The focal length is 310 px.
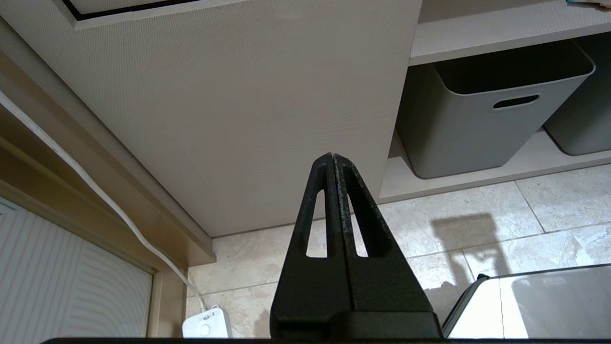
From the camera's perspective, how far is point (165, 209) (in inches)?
21.25

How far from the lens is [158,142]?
0.450 meters

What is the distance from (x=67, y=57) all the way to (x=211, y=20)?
15.6 centimetres

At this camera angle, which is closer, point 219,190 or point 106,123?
point 106,123

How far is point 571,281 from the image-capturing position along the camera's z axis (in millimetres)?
429

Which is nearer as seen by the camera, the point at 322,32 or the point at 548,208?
the point at 322,32

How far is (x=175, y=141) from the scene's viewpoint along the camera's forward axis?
45.4 cm

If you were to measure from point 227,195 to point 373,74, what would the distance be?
353mm

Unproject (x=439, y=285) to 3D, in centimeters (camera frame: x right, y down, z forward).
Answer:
(29.4, 25.0, 68.3)

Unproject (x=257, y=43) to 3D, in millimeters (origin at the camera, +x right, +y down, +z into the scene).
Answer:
(-53, -141, 344)

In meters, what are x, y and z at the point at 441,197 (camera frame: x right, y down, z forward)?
(0.346, 0.065, 0.793)

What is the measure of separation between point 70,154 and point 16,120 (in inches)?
2.58

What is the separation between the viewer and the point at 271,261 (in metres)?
0.747

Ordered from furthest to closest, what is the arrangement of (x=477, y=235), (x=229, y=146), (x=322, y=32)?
(x=477, y=235), (x=229, y=146), (x=322, y=32)

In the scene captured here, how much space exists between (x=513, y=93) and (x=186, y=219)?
2.105 feet

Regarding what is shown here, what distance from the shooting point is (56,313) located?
0.391 metres

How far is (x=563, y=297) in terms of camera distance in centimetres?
42.1

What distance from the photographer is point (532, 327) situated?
0.408 meters

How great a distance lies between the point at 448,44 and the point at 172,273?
2.228 feet

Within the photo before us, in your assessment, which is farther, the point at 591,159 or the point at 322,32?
the point at 591,159

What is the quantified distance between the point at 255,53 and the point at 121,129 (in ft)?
0.703

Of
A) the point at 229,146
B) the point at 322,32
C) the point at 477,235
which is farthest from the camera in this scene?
the point at 477,235

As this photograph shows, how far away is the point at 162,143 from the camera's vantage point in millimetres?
453
